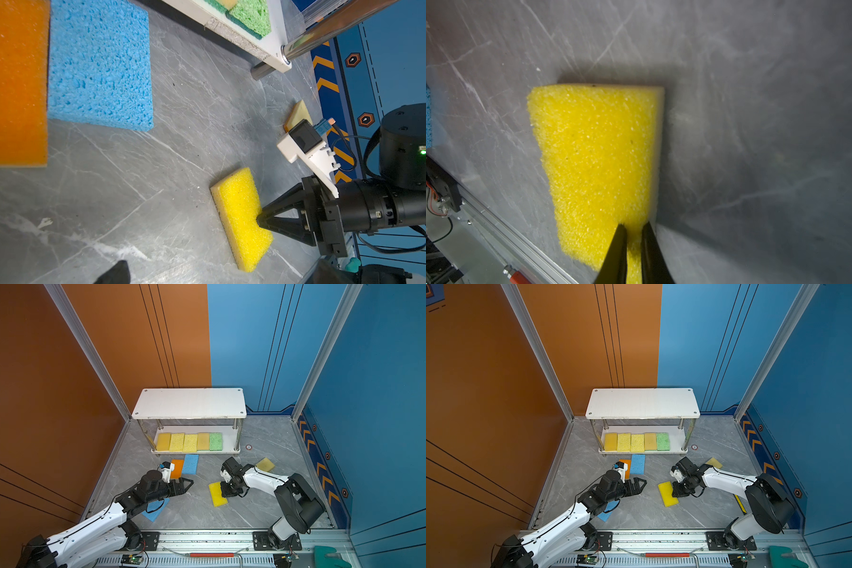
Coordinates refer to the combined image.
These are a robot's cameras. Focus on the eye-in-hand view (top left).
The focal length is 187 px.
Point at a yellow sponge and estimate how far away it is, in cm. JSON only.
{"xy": [240, 213], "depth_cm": 25.0}
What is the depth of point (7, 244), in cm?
11.8
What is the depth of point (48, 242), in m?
0.13
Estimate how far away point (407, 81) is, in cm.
54.5
